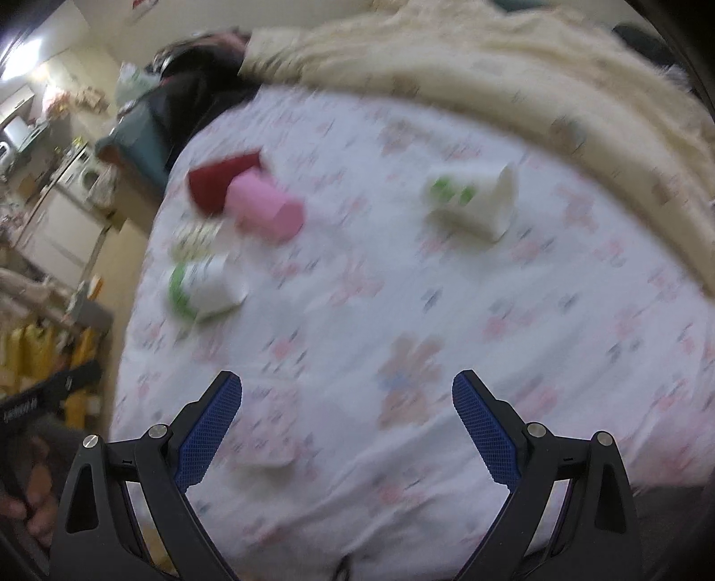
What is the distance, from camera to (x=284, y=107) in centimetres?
50.7

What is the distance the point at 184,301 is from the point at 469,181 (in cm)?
29.3

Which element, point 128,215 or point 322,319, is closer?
point 322,319

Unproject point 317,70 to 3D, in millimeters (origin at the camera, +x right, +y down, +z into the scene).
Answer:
(-67, -530, 478)

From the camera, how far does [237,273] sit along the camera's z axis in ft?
0.906

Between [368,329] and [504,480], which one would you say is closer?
[504,480]

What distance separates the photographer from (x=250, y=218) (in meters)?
0.301

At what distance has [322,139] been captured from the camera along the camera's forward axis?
0.403 m

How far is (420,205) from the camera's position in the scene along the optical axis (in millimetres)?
283

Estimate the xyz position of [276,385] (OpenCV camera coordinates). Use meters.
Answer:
(-0.063, 0.080, 0.234)

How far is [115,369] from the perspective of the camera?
3.295 feet

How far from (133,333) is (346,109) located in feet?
1.711

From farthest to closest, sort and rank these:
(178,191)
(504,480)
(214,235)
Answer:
(178,191) > (214,235) > (504,480)

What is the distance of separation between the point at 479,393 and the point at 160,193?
67.9 centimetres

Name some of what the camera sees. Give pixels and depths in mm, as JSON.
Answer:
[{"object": "red cup", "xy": [219, 180], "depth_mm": 325}]

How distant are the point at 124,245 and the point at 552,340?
2284mm

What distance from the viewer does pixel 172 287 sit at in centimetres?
24.2

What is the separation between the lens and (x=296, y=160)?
392 mm
